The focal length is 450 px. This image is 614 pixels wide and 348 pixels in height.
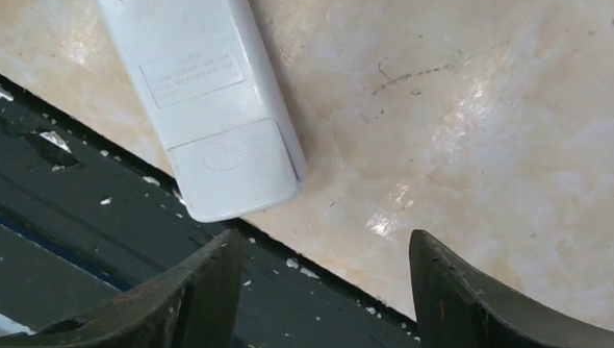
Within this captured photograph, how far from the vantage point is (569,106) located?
176 mm

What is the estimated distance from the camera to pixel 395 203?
20.2 centimetres

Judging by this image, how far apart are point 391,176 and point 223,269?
0.334 ft

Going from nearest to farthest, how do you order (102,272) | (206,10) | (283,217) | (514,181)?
(206,10) → (514,181) → (283,217) → (102,272)

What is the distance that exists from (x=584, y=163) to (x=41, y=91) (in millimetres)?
239

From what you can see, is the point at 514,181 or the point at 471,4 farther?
the point at 514,181

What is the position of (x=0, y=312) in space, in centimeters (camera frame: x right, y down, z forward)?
(-16.1, 7.3, 24.6)

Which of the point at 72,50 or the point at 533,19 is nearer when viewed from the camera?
the point at 533,19

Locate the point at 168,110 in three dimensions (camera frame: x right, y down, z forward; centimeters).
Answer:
(-5.5, -2.5, 18.3)

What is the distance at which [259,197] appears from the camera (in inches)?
7.35

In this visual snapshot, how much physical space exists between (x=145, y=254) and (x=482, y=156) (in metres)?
0.167

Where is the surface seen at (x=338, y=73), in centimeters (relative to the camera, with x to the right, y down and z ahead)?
(1.3, -4.1, 18.5)

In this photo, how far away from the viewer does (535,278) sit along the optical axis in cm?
20.5

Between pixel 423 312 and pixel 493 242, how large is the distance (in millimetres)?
97

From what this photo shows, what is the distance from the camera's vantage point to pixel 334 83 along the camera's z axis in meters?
0.187

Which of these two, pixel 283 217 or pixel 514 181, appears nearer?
pixel 514 181

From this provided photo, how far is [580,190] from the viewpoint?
0.615 feet

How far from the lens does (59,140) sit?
0.212 metres

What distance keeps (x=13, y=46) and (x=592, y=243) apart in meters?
0.270

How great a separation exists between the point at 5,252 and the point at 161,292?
0.602 feet

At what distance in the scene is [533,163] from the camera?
18.6 centimetres

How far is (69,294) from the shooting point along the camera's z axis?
23.6 centimetres

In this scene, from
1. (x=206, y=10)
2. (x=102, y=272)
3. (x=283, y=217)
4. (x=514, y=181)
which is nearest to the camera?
(x=206, y=10)
